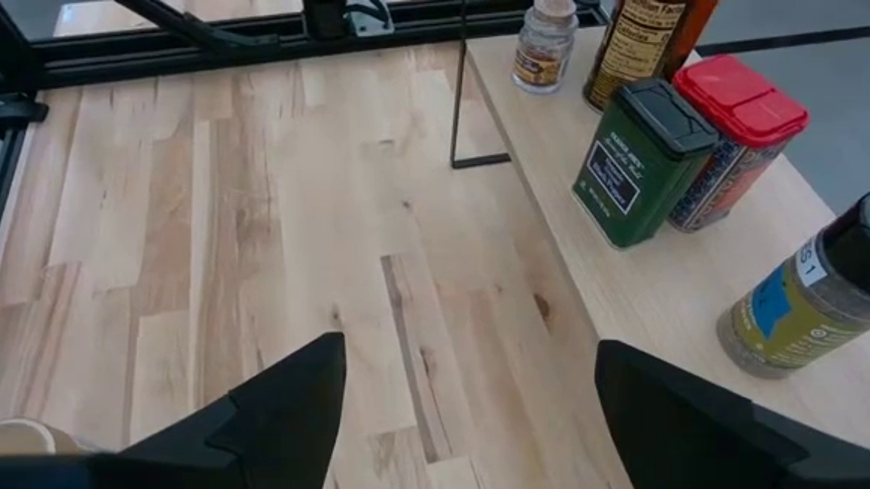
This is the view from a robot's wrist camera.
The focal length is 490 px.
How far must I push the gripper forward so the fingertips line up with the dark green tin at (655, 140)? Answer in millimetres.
I'd say 161 millimetres.
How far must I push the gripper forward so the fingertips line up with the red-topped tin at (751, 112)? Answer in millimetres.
I'd say 176 millimetres.
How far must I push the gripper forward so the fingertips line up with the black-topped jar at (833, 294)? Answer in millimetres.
I'd say 94 millimetres.
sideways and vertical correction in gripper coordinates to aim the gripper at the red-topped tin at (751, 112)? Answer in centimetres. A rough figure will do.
You'd move 16 centimetres right and 5 centimetres up.
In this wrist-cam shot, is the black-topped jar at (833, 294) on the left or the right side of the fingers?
Easy: right.
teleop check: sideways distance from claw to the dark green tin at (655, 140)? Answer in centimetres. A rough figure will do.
Maybe 11 centimetres right.
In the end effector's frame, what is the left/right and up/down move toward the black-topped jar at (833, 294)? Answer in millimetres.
Shift 162 millimetres right and 24 millimetres down.
